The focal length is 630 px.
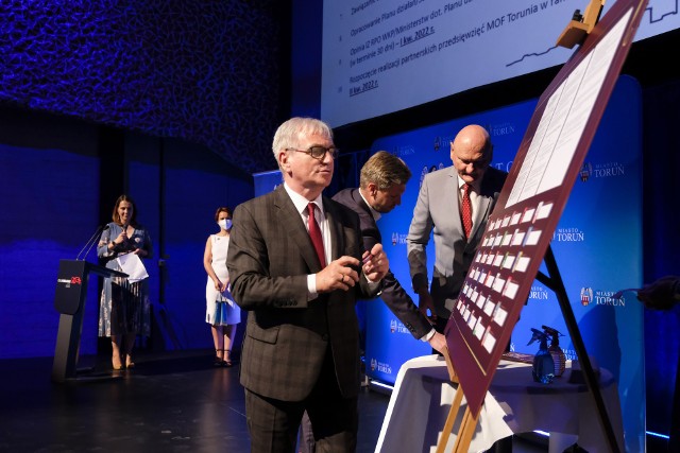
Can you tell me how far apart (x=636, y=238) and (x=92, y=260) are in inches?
233

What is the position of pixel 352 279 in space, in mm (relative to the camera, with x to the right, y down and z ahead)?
(29, 128, 1517)

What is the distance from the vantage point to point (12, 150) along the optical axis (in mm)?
6531

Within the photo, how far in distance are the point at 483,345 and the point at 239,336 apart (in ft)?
23.3

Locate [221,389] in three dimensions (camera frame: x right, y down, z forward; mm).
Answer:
(-950, 1312, 5055)

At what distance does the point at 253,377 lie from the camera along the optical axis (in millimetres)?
1753

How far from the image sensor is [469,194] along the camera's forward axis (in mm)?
2613

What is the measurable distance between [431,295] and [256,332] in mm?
1111

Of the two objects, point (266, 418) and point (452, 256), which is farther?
point (452, 256)

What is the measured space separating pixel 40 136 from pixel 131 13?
5.44ft

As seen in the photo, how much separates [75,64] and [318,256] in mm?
5794

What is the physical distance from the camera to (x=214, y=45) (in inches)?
294

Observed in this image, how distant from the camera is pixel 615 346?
322cm

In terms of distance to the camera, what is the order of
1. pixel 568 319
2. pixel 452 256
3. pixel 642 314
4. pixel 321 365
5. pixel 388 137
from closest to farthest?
pixel 568 319, pixel 321 365, pixel 452 256, pixel 642 314, pixel 388 137

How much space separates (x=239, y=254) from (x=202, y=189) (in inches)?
242

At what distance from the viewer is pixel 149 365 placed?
6211 mm

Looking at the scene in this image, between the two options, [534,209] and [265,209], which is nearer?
[534,209]

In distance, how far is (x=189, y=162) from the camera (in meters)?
7.64

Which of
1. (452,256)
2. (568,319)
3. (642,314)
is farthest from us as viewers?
(642,314)

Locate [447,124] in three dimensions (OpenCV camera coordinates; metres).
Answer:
(0.76, -0.72, 4.45)

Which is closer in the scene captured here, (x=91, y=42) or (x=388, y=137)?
(x=388, y=137)

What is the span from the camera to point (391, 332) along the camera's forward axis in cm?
495

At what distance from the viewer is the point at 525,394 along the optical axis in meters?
1.78
